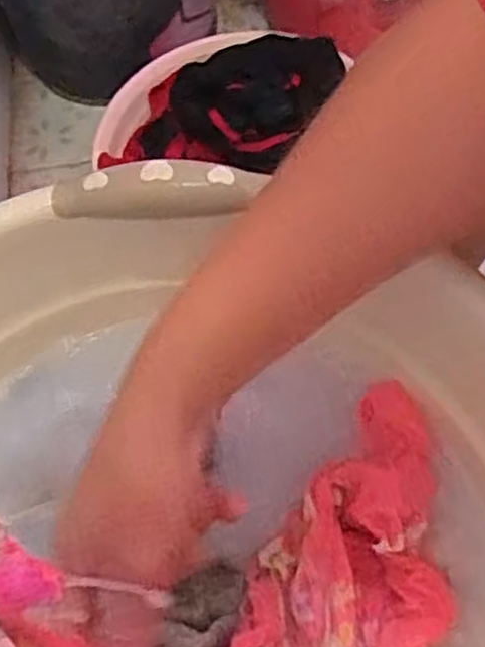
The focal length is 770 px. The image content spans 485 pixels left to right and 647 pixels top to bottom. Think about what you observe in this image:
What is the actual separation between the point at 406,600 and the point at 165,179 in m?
0.247

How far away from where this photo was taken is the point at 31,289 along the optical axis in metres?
0.448

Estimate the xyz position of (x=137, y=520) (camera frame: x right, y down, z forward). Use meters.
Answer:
(-0.041, 0.075, 0.306)

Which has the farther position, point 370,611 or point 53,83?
point 53,83

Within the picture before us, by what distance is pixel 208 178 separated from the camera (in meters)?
0.404

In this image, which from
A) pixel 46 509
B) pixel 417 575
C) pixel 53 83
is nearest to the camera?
pixel 417 575

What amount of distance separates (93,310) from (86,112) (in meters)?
0.620

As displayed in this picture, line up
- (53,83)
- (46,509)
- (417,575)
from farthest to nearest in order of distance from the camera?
(53,83) > (46,509) > (417,575)

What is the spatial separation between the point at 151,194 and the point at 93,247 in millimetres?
53

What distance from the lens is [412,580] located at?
1.328 feet

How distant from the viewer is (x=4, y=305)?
0.447 meters

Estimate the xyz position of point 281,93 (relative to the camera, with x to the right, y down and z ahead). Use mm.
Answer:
(37, -223, 732)

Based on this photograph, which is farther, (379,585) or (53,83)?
(53,83)

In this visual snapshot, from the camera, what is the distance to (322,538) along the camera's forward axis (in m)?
0.412

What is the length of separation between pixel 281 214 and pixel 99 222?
152 millimetres

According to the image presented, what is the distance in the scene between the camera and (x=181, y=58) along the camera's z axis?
900 mm

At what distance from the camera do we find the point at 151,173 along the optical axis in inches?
15.90

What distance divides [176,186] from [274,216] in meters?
0.116

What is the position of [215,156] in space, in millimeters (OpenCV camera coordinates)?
(-30, -179, 809)

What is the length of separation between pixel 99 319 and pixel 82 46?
550 mm

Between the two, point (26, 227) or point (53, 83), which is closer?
point (26, 227)

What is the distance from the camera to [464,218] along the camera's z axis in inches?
12.35

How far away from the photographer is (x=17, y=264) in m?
0.429
